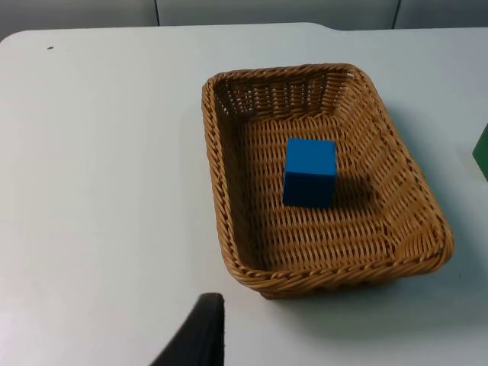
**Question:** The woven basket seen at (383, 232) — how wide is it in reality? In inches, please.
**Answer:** 7.8in

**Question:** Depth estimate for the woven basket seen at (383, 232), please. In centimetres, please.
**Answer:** 47.5cm

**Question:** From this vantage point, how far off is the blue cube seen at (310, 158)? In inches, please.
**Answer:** 18.6in

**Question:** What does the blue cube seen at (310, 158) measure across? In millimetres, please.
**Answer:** 50mm

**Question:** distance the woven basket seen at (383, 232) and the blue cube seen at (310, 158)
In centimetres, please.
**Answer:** 10.5cm

